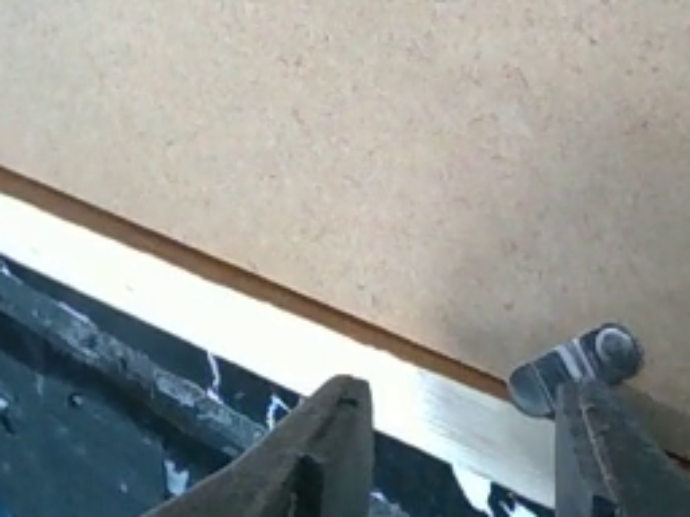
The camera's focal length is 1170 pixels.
How much larger is the depth of pixel (338, 146) than that of pixel (680, 434)? Give it in millimetres. A rough figure will do. Reply in plain English. Answer: About 31 millimetres further away.
How far back from the lens is pixel (92, 65)? Give it in millimetres. A rough figure will do. Reply in plain English. Answer: 213 millimetres, roughly.
Determine the distance from pixel (144, 494) to pixel (125, 122). Give it in millimetres. A rough figure will do. Reply in plain English. Answer: 119 millimetres
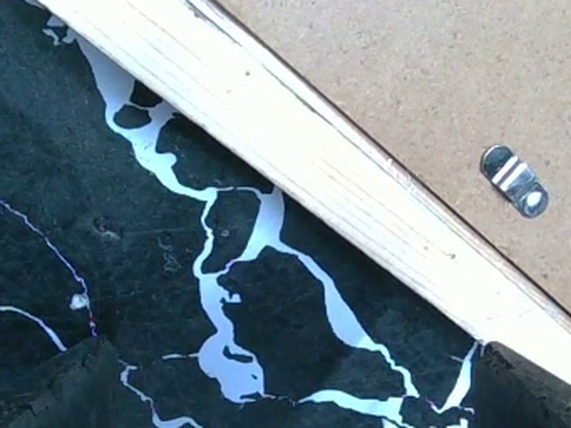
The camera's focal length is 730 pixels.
How far back from the lens is pixel (406, 219)? Give it in millimetres. A rough figure will do. Reply in plain English. Answer: 141 millimetres, roughly.
Determine the distance from pixel (206, 236) to pixel (377, 293). Give it in millimetres. A rough figure will do. Reply in plain English. Answer: 45 millimetres
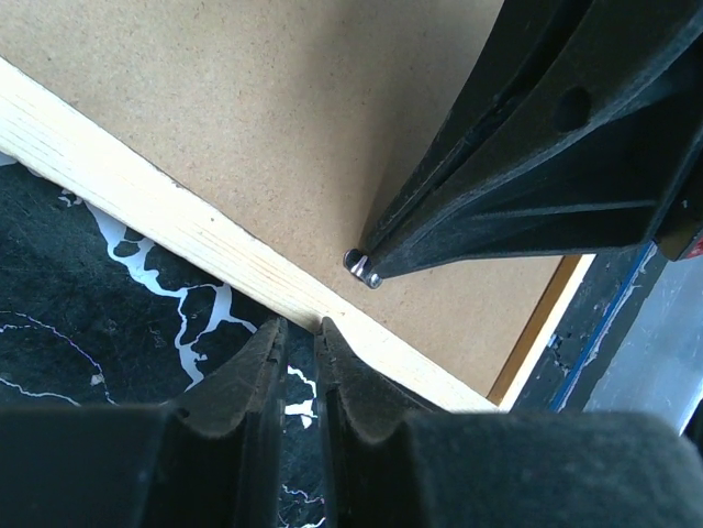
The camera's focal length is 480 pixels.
How far back from the lens is pixel (38, 326)? Give it in millimetres. A rough figure will do. Reply in plain English. Answer: 112 millimetres, roughly.
Determine the distance from pixel (38, 326) to pixel (580, 202). Give it in millimetres. A rough figure will do. Reply in plain English. Answer: 144 millimetres
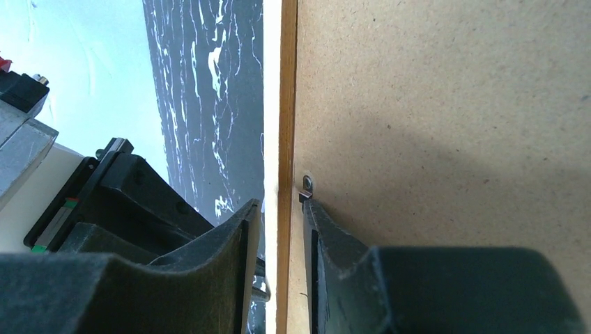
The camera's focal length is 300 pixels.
How far back from the lens is pixel (187, 167)? Give it in millimetres. A rough figure will do. Reply in plain English. Answer: 408 millimetres, roughly.
Determine the distance from pixel (187, 167) to pixel (373, 35). Give it in millimetres. A rough figure will do. Reply in plain English. Answer: 356 millimetres
